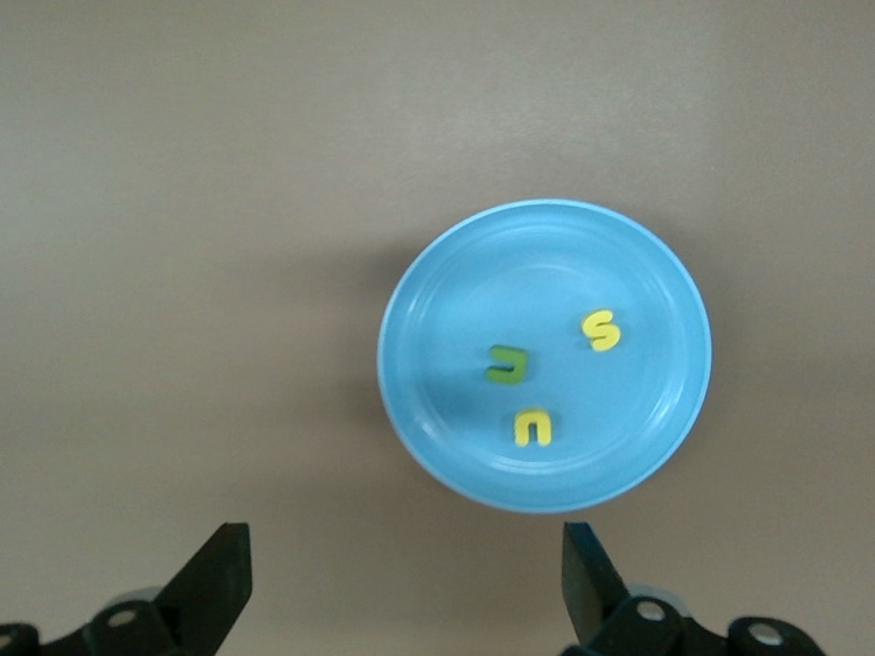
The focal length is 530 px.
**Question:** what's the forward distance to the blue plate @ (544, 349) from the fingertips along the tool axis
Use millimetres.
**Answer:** 177

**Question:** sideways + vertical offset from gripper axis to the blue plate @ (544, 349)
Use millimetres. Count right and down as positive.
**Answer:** [75, -37]

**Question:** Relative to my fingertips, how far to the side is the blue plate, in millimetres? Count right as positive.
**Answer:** 75

